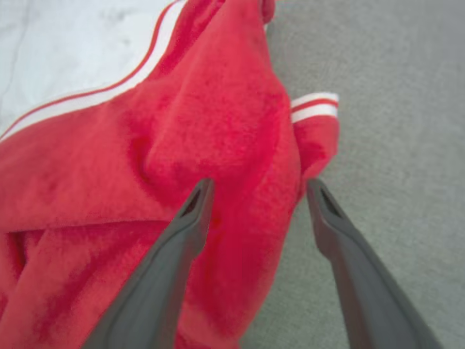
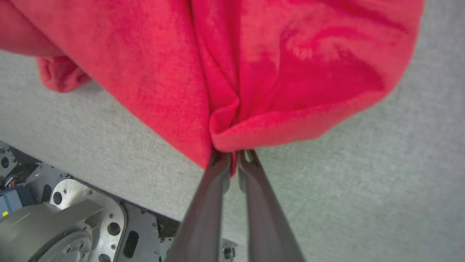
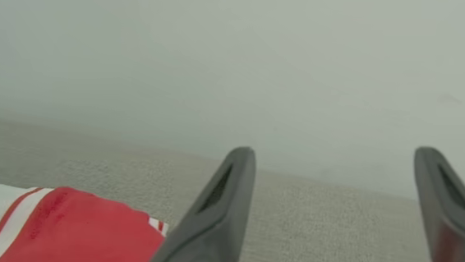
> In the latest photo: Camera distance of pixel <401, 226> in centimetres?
The depth is 34.9 cm.
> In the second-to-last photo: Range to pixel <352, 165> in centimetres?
Close to 11.3 cm.
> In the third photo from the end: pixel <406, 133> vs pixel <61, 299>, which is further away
I think pixel <406, 133>.
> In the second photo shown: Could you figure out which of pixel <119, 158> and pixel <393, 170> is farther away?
Pixel <119, 158> is the farther one.
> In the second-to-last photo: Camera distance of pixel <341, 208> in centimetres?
Pixel <341, 208> sits about 11.8 cm away.
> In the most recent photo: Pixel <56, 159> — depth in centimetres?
Roughly 41.6 cm from the viewpoint.
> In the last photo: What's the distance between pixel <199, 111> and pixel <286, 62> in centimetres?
15.8 cm or so.
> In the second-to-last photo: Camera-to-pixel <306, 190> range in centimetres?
11.9 cm from the camera.
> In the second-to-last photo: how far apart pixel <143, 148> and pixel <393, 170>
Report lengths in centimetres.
17.0 cm
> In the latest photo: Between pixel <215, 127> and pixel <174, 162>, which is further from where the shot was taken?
Looks like pixel <215, 127>.
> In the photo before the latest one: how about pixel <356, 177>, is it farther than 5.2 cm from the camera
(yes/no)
yes
